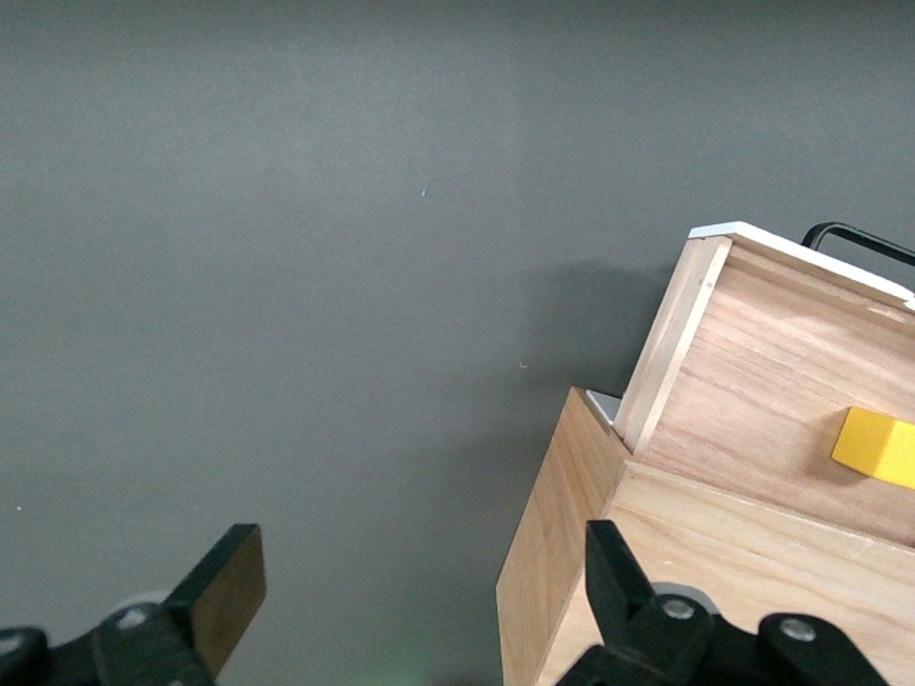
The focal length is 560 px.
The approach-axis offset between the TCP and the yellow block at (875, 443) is 0.27 metres.
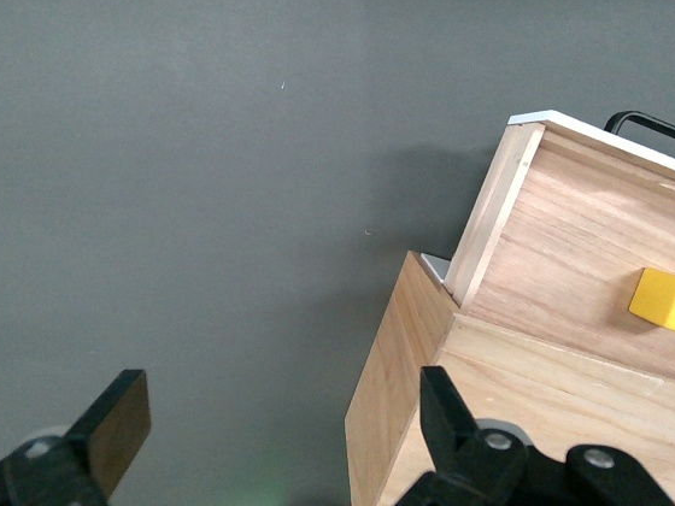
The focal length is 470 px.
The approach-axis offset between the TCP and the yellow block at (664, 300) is 0.27 metres.
